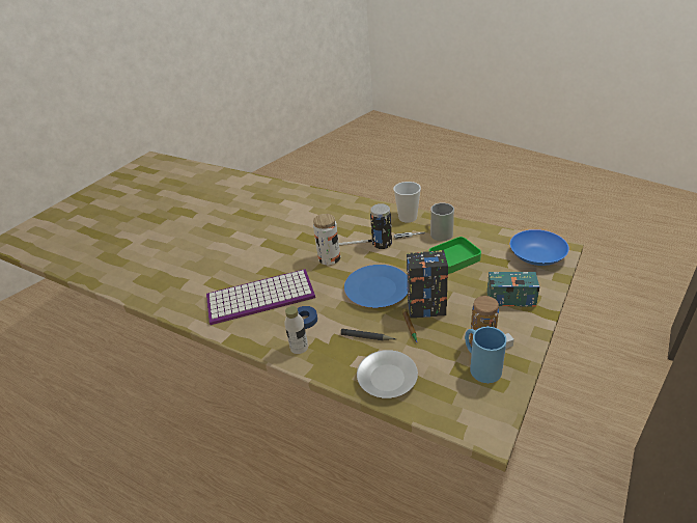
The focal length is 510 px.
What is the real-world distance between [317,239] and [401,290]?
0.970ft

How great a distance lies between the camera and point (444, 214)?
1.650 m

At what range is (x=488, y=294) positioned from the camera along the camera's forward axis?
1404mm

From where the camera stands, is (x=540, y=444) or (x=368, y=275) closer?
(x=368, y=275)

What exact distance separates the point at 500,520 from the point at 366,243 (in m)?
1.081

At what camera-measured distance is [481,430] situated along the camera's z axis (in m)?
1.087

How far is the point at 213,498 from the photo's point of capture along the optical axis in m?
1.949

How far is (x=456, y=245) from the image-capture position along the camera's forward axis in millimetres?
1603

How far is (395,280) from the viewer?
1.490m

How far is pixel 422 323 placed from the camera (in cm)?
135.3

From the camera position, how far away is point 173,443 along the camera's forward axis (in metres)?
2.157

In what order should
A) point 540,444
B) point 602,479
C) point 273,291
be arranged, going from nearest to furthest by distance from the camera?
point 273,291
point 602,479
point 540,444

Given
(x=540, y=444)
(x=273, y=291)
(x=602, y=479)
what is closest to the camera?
(x=273, y=291)

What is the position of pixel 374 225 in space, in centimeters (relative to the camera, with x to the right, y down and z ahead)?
(8.2, -11.0, 157.4)

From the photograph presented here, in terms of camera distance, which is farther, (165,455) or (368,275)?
(165,455)

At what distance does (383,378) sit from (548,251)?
68.3 centimetres

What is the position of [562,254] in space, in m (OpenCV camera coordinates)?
(0.627, -0.020, 1.491)

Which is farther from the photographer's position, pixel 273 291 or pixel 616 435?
pixel 616 435

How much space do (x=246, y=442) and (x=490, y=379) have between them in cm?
130.5

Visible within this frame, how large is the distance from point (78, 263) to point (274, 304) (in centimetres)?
75.4

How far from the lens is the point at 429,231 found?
168.0 cm

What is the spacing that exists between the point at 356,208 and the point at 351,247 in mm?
238

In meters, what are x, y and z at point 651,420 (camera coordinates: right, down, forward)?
(1.033, 0.542, 1.731)
